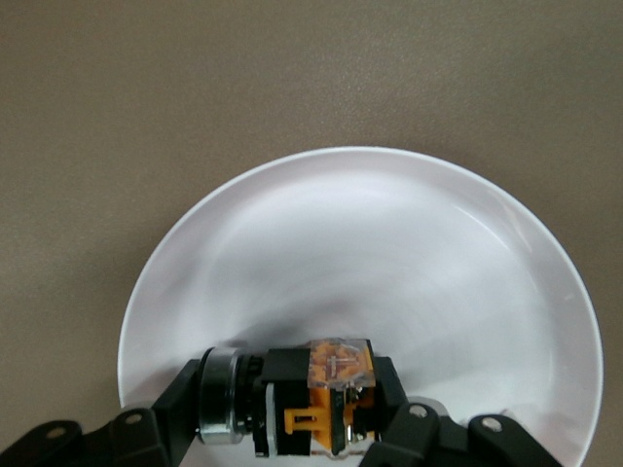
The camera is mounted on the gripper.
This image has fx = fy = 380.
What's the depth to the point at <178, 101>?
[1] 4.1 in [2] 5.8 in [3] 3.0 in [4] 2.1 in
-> [2] 5.8 in
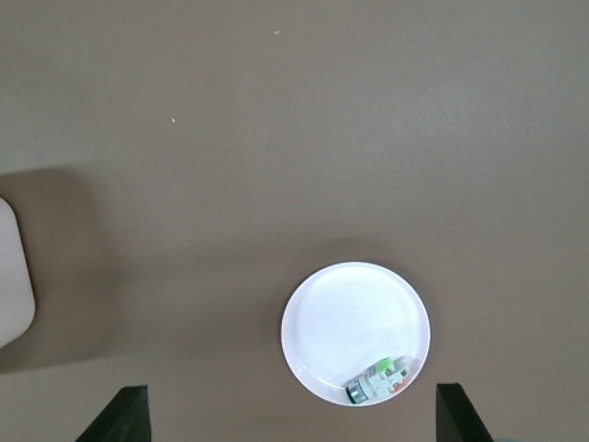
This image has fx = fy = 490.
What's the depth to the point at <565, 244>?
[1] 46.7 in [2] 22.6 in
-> [2] 22.6 in
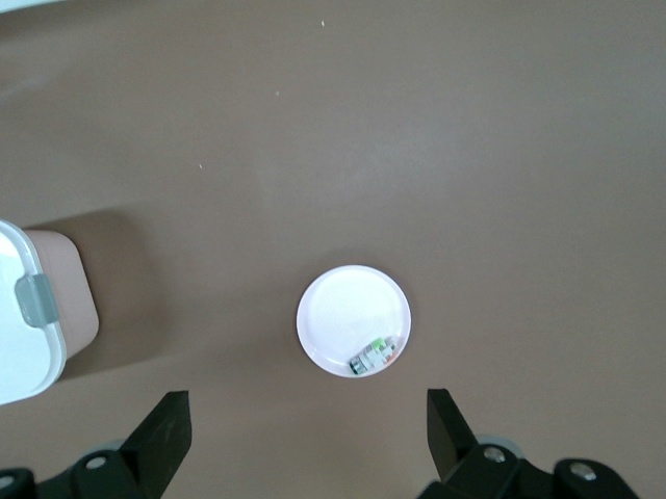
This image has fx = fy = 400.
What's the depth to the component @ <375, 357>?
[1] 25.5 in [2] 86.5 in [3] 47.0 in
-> [1] 25.5 in
